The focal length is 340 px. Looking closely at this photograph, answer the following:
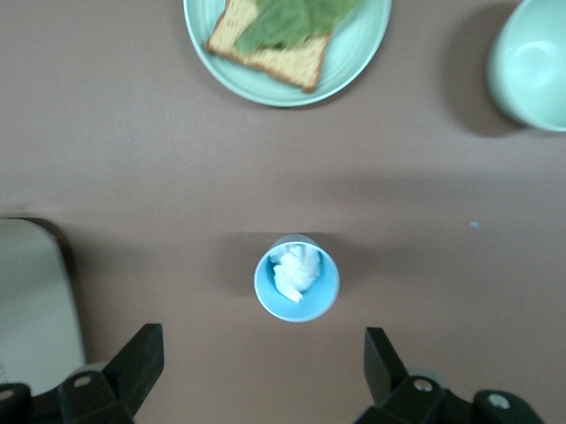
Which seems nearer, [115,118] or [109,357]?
[115,118]

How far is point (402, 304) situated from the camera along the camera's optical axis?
403 mm

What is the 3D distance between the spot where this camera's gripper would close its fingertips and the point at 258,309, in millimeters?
248

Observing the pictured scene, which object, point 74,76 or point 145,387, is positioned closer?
point 145,387

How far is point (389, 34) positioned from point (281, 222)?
9.02 inches

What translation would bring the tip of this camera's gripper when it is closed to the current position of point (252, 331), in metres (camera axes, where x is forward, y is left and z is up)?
(0.246, 0.030, -0.077)

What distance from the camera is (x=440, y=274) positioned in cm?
39.7

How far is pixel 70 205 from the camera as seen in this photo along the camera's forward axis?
38.5 cm

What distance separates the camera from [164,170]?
1.243 feet

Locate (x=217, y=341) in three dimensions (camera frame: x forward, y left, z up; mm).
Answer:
(412, 82, -152)

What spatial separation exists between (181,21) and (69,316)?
1.125ft

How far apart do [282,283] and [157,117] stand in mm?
224

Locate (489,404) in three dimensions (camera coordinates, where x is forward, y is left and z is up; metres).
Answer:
(0.095, -0.057, -0.053)

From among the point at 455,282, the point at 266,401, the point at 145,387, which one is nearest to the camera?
the point at 145,387

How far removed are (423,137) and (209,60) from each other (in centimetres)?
24.0

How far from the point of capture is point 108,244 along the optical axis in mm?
393

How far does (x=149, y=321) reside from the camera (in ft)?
1.339

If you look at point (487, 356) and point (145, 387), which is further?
point (487, 356)

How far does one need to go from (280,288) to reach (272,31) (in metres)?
0.258

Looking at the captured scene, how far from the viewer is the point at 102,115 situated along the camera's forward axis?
14.54 inches

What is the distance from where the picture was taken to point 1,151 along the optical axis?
0.376 meters

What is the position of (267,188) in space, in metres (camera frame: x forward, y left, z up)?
(0.382, 0.020, 0.030)

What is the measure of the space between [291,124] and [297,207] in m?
0.090

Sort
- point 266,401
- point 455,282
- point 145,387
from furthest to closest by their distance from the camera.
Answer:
1. point 266,401
2. point 455,282
3. point 145,387

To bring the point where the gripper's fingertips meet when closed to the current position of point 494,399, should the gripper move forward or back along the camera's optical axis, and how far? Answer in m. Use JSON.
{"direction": "back", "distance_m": 0.067}

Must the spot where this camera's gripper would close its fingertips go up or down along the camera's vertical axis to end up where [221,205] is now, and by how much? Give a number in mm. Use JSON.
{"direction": "up", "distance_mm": 74}

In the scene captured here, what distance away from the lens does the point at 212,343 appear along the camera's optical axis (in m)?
0.412
